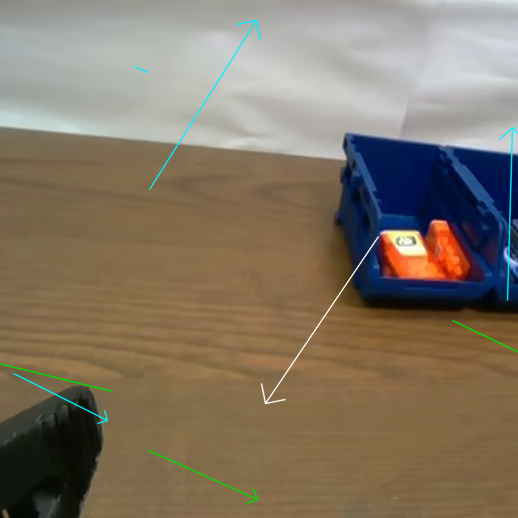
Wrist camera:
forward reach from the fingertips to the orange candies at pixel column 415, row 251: 30.3 cm
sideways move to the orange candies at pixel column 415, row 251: 4.4 cm right
